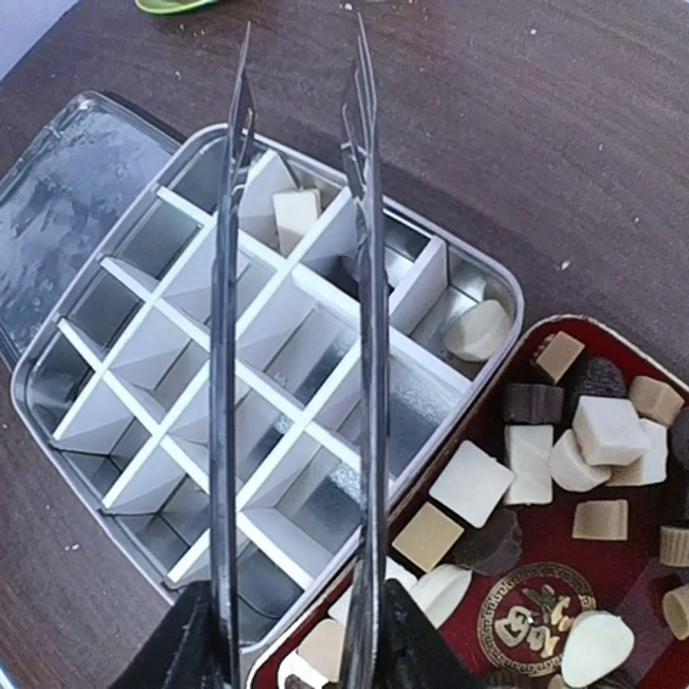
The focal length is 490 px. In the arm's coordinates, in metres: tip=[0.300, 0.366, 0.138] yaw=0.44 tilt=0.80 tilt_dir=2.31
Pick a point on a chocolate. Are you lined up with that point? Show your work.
Chocolate: pixel (536, 405)
Where the gripper would land if lowered vertically: (355, 562)
Gap right in the picture ≈ 0.073 m
Gap up in the picture ≈ 0.054 m
Picture right, in the arm's axes = (cos(yaw), sin(yaw)) = (cos(0.44), sin(0.44)) = (0.905, 0.426)
Picture up, in the arm's axes = (-sin(yaw), cos(yaw)) = (-0.426, 0.905)
Move = gap right × picture right + gap up × picture up = 0.073 × (0.905, 0.426) + 0.054 × (-0.426, 0.905) = (0.043, 0.080) m
Target = tip + move = (0.300, 0.366) + (0.043, 0.080) = (0.343, 0.446) m
Length of the move = √(0.043² + 0.080²) = 0.091 m
Lined up (within 0.02 m)? 0.091 ≥ 0.02, so no
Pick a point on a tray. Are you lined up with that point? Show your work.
Tray: pixel (622, 574)
Where the gripper would land if lowered vertically: (355, 562)
Gap right in the picture ≈ 0.114 m
Gap up in the picture ≈ -0.026 m
Picture right, in the arm's axes = (cos(yaw), sin(yaw)) = (cos(0.44), sin(0.44)) = (0.905, 0.426)
Picture up, in the arm's axes = (-sin(yaw), cos(yaw)) = (-0.426, 0.905)
Move = gap right × picture right + gap up × picture up = 0.114 × (0.905, 0.426) + (-0.026) × (-0.426, 0.905) = (0.114, 0.025) m
Target = tip + move = (0.300, 0.366) + (0.114, 0.025) = (0.414, 0.391) m
Length of the move = √(0.114² + 0.025²) = 0.117 m
Lined up (within 0.02 m)? 0.117 ≥ 0.02, so no
